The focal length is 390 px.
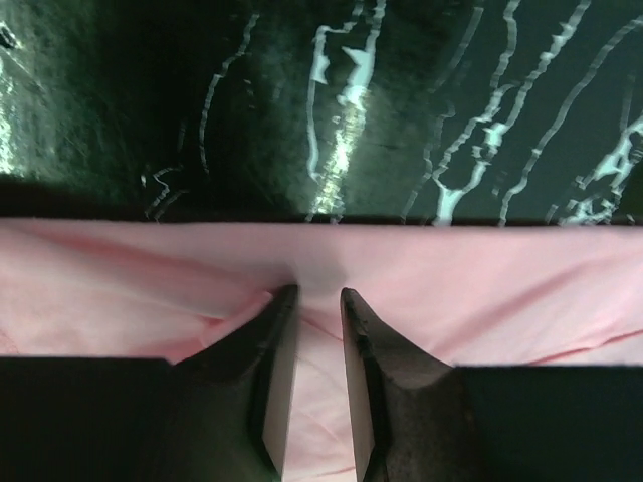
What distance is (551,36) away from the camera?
0.422 feet

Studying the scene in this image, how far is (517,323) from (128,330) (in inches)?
8.70

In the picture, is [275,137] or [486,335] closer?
[275,137]

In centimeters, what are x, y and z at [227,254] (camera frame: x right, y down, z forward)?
(-3.0, 0.3, 12.5)

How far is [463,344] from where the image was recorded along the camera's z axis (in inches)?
9.05

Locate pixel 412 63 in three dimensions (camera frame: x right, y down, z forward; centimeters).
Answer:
(2.6, -5.3, 11.4)

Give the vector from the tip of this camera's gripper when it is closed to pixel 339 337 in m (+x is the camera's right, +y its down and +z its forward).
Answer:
(0.009, 0.021, 0.020)

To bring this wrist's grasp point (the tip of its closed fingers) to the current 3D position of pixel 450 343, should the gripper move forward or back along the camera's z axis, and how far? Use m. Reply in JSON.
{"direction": "forward", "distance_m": 0.072}

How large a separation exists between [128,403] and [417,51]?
4.49 inches

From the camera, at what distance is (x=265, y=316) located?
0.107 meters

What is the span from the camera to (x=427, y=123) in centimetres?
13.0

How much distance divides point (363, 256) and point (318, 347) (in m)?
0.046

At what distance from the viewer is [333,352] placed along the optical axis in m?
0.173

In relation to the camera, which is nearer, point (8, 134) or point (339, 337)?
point (8, 134)

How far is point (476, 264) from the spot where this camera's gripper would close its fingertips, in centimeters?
8.5

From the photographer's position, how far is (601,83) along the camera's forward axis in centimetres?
15.2

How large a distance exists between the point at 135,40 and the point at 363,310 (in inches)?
3.46

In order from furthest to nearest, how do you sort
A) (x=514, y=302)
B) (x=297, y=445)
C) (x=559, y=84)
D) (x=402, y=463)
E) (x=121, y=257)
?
(x=514, y=302)
(x=297, y=445)
(x=559, y=84)
(x=121, y=257)
(x=402, y=463)

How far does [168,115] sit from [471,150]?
0.106m

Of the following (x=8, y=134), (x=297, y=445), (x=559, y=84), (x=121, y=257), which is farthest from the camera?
(x=297, y=445)

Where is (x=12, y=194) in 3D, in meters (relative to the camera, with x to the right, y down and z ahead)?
(-0.074, -0.012, 0.092)

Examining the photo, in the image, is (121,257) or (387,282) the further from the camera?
(387,282)

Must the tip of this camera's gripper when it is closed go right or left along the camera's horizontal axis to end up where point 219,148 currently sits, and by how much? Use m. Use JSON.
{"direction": "left", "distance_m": 0.026}

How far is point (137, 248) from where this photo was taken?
0.362ft

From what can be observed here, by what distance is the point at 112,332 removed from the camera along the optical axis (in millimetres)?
122

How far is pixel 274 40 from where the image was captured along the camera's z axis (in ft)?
0.314
